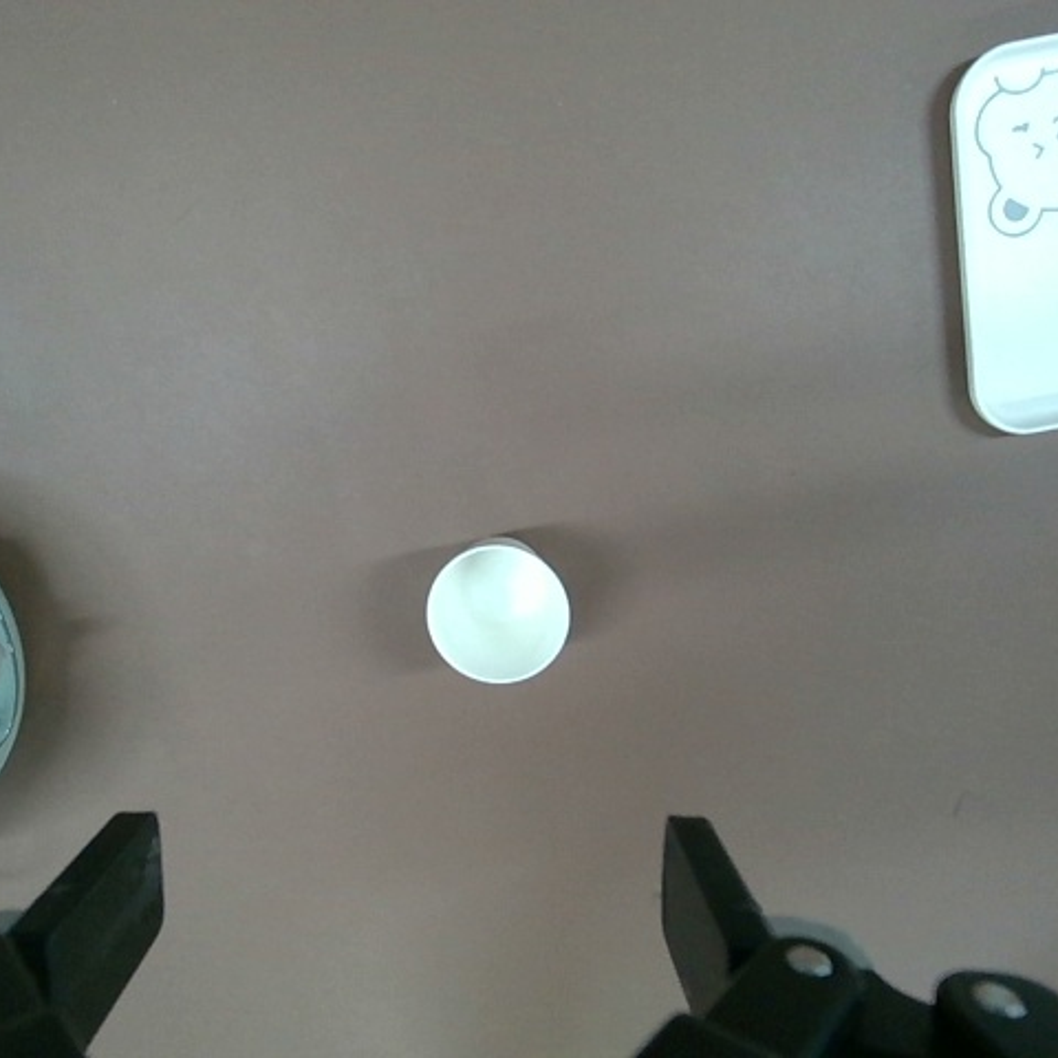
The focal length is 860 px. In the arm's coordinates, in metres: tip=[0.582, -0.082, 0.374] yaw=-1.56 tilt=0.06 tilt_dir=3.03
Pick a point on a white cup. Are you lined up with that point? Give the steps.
White cup: pixel (499, 607)
Where the gripper would land: (453, 548)
Offset right in the image ≈ 0.029 m
Offset up in the image ≈ -0.036 m
Image right, in the arm's axes = (cos(yaw), sin(yaw)) = (cos(-1.56), sin(-1.56)) = (0.011, -1.000)
Image up, in the arm's axes = (-sin(yaw), cos(yaw)) = (1.000, 0.011)
Move = offset right × image right + offset up × image up = 0.029 × (0.011, -1.000) + (-0.036) × (1.000, 0.011) = (-0.036, -0.029) m
Target = tip + move = (0.582, -0.082) + (-0.036, -0.029) = (0.546, -0.111) m
Length of the move = √((-0.036)² + (-0.029)²) = 0.046 m
Lined up (within 0.02 m)? 0.046 ≥ 0.02, so no
